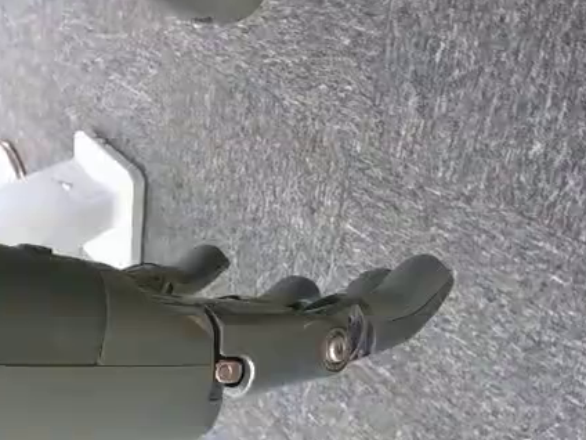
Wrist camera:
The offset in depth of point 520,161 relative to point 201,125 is -40.3cm.
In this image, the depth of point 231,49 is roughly 92.4cm.
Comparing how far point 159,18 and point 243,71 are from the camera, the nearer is point 243,71.
